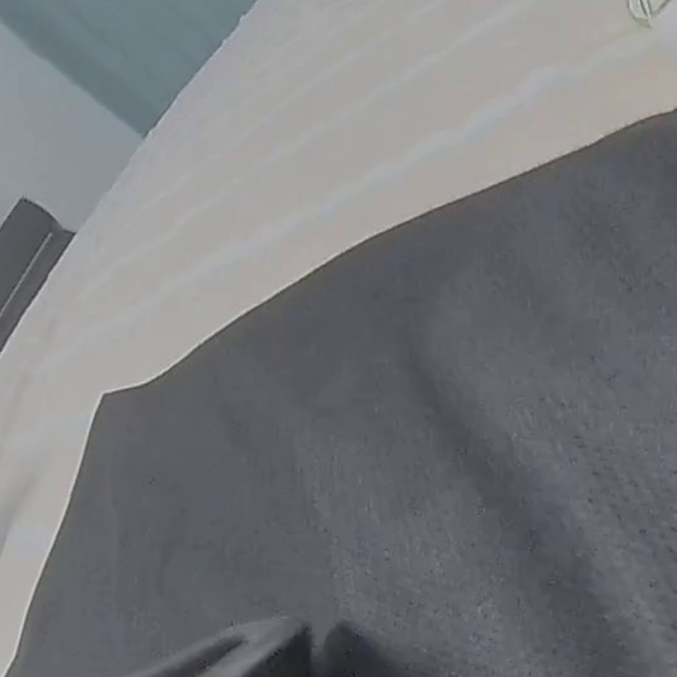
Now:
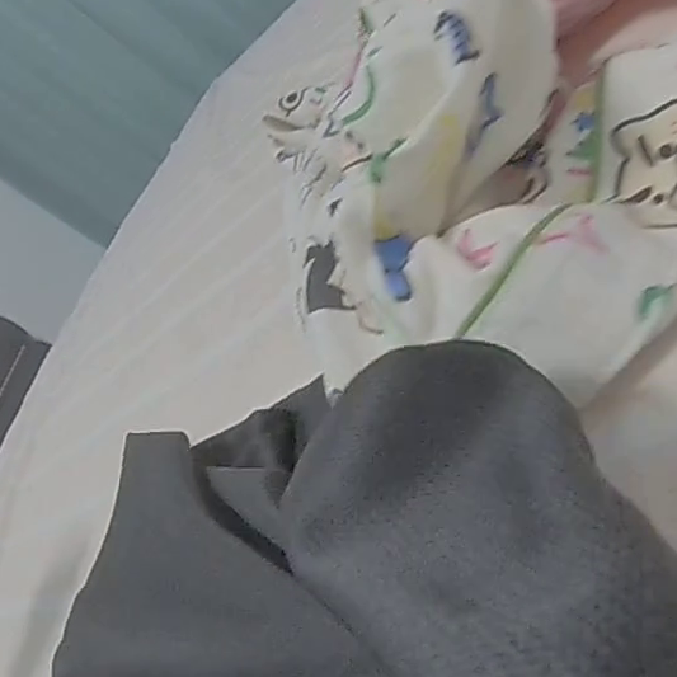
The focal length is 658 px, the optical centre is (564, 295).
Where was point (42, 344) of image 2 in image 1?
[67, 231]
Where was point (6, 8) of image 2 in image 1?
out of view
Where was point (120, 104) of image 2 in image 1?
out of view
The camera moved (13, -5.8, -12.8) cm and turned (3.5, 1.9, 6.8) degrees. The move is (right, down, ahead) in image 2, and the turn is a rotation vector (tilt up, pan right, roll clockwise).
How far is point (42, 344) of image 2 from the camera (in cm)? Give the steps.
In image 1: (67, 231)
Lens distortion: too large to triangulate
Depth: about 202.5 cm
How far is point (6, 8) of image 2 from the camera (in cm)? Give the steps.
In image 1: out of view, so can't triangulate
Depth: about 154.6 cm
